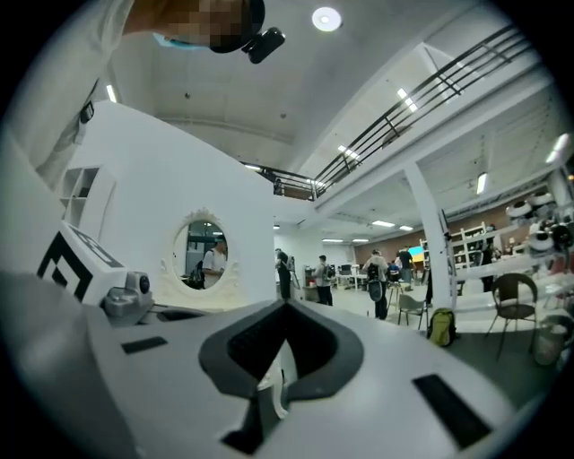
Question: Estimate how far from the lens point (x=237, y=141) is.
Answer: 4.35 meters

Question: what depth is point (x=385, y=298) at
Answer: 2.45 meters

Question: Quick one: depth of point (x=253, y=202)?
Answer: 1.28 meters

Question: Which is further off, point (x=309, y=296) or point (x=212, y=320)?
Answer: Point (x=309, y=296)

